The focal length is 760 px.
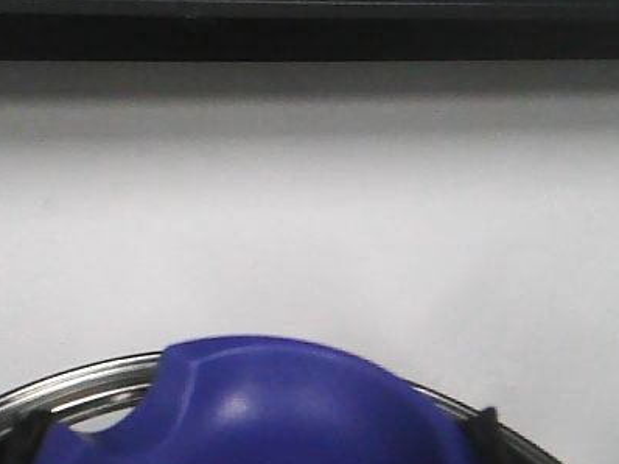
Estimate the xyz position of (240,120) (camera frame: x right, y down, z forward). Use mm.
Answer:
(-33, -53, 367)

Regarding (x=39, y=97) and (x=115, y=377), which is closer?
(x=115, y=377)

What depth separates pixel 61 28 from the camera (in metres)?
0.268

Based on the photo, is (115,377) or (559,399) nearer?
(115,377)

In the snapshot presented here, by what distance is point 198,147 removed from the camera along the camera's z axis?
0.365 m

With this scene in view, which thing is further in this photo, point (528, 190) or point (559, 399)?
point (559, 399)

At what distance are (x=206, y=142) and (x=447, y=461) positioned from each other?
0.281 metres

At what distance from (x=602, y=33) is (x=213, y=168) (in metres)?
0.181

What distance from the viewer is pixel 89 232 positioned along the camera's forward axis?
36.4 cm

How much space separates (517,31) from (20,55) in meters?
0.196

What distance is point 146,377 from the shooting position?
0.569 ft

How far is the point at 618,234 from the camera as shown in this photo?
44.9 cm

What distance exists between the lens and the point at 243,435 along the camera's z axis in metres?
0.113

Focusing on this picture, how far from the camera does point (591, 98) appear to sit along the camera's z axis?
1.362 ft

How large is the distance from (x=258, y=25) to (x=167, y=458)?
0.212 metres

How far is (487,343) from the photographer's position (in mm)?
453

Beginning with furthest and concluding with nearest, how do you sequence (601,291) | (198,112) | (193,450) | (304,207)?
(601,291) → (304,207) → (198,112) → (193,450)

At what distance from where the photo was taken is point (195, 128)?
0.362 meters

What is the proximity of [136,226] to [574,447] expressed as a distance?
1.034ft

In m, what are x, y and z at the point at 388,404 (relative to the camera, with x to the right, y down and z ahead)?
(0.012, 0.025, 0.114)

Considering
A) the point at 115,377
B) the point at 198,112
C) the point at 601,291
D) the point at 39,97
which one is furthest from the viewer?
the point at 601,291

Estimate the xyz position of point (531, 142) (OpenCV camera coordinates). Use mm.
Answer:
(116, -47, 414)

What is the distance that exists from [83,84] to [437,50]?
0.155 meters
